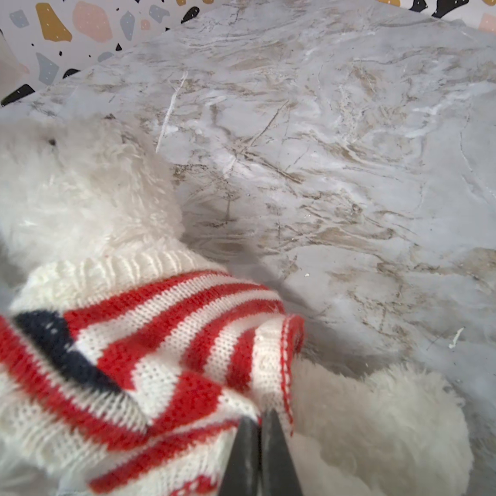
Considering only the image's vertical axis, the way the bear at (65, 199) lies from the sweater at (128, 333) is up.
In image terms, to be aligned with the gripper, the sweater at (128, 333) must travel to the right.
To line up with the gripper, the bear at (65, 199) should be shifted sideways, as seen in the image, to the right.
